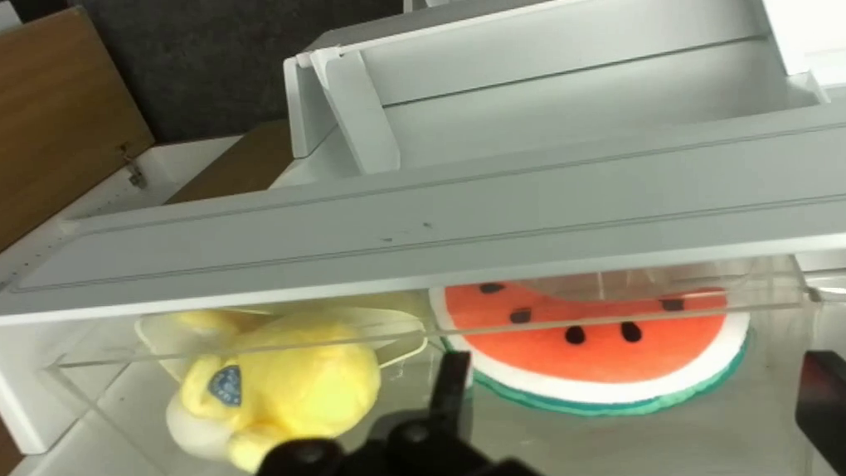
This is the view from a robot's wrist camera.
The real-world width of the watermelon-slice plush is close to 4.8 cm.
